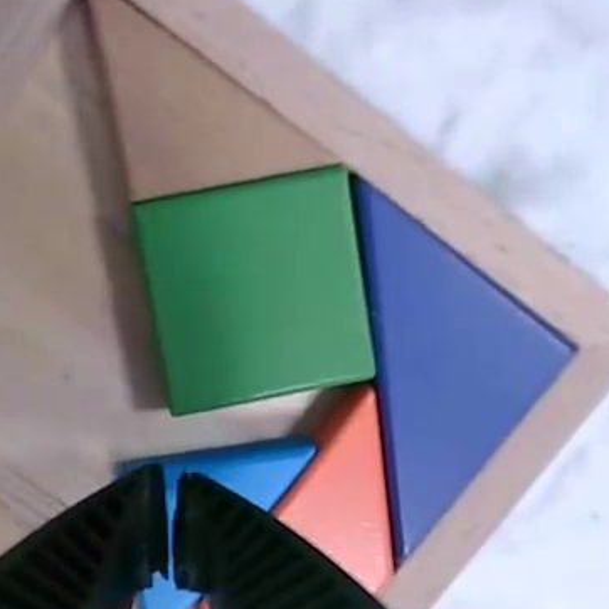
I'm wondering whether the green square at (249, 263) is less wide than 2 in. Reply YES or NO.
YES
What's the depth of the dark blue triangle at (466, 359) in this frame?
Around 5.0 in.
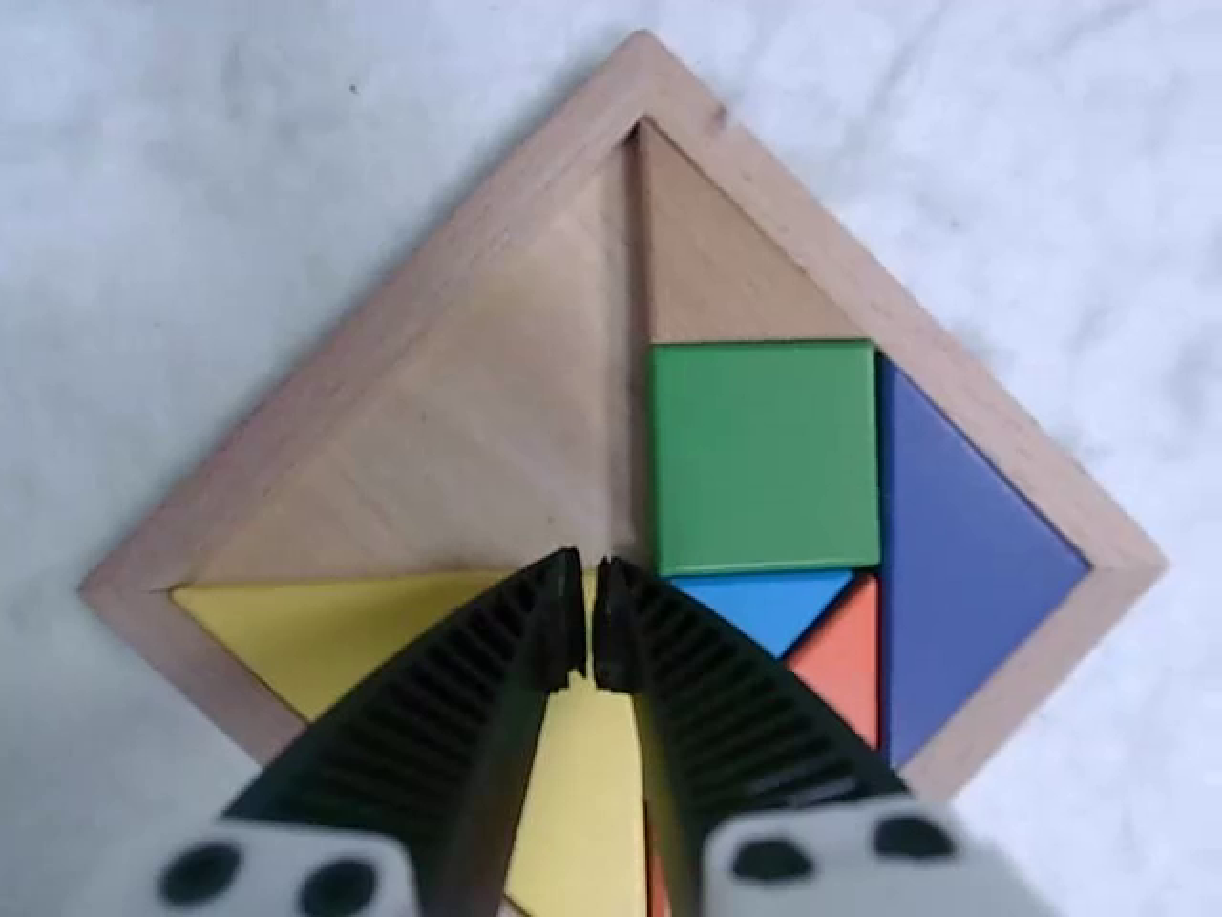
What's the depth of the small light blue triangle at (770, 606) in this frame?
Around 5.2 in.
